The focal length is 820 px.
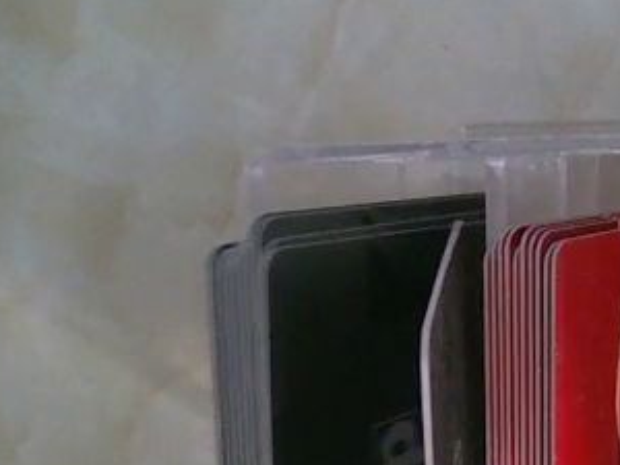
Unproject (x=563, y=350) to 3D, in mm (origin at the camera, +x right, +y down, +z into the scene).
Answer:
(35, 16, 109)

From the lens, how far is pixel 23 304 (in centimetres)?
20.2

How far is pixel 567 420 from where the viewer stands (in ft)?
0.36

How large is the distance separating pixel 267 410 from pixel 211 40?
0.10 m

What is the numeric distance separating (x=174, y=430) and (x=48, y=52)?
0.293ft

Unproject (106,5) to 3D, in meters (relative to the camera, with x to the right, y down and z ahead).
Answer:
(-0.042, -0.048, 0.187)

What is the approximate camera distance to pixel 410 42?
6.70 inches

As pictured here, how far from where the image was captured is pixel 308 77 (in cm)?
17.7

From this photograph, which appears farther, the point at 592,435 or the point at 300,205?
the point at 300,205

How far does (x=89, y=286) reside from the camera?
0.20 metres

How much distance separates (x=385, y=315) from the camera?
0.369ft

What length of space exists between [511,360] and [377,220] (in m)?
0.03

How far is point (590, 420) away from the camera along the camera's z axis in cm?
11.4

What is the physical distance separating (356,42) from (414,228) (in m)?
0.07

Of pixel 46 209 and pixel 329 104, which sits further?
pixel 46 209

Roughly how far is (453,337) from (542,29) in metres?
0.08

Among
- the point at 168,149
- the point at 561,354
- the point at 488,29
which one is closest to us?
the point at 561,354

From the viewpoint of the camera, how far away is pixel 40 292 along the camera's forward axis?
7.90 inches

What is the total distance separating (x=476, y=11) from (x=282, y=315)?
3.50 inches

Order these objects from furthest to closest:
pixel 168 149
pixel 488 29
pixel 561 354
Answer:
pixel 168 149 → pixel 488 29 → pixel 561 354

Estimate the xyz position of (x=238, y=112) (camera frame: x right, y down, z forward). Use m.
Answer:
(-0.015, -0.025, 0.182)

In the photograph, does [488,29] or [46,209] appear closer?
[488,29]

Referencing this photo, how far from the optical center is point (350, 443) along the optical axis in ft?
0.36
